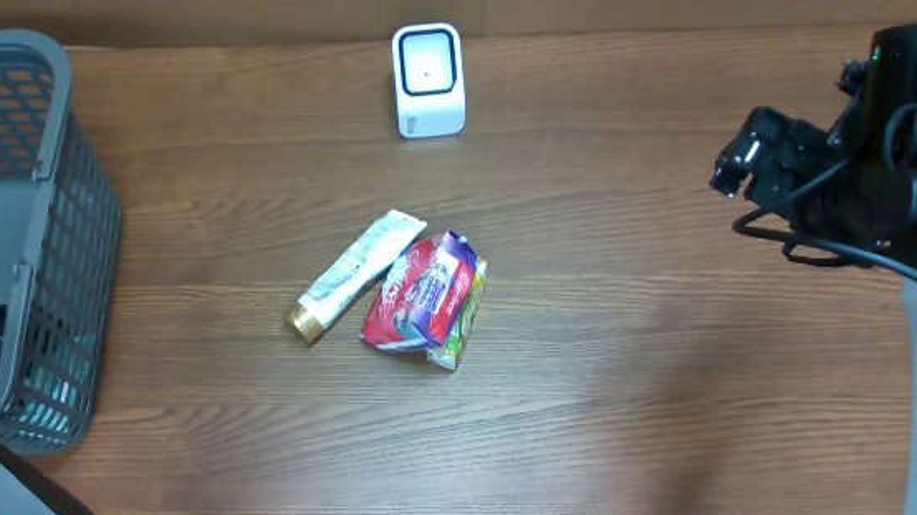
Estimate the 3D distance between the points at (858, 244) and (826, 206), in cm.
7.4
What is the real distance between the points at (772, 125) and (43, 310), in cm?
70.6
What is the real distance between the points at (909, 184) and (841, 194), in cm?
10.2
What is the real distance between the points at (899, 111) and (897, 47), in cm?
3.7
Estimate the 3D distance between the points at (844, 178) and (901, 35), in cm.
8.8
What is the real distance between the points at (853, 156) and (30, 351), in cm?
74.4
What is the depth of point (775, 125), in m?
0.556
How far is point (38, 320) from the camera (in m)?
0.800
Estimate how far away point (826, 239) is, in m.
0.549
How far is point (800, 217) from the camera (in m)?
0.545
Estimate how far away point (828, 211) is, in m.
0.500
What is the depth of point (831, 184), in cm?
49.8
